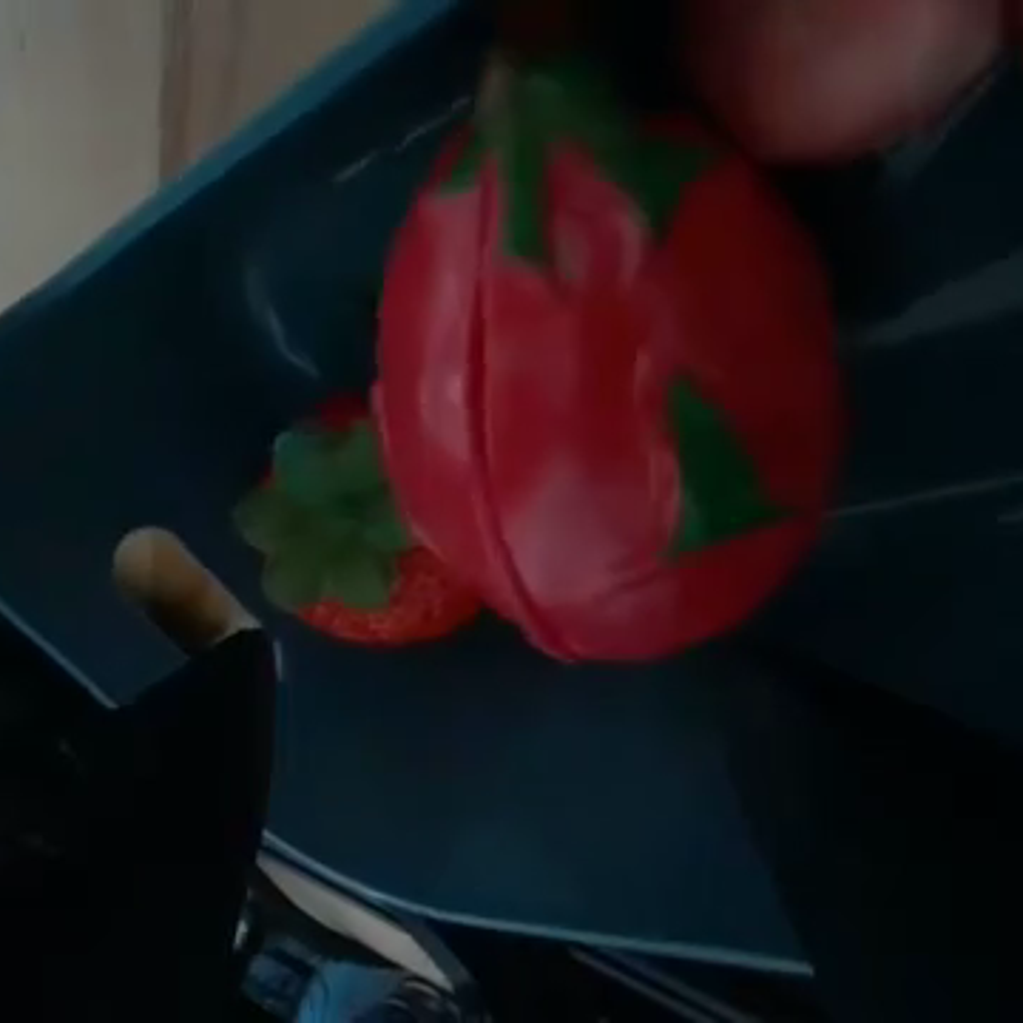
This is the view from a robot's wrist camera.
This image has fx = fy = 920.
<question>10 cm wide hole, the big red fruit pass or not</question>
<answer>Yes</answer>
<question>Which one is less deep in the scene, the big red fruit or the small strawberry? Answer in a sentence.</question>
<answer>In the depth comparison of the big red fruit and the small strawberry, the closer one is the big red fruit.</answer>
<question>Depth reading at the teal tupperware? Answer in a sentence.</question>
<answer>In camera coordinates, the teal tupperware has a depth of 12.1 cm.</answer>
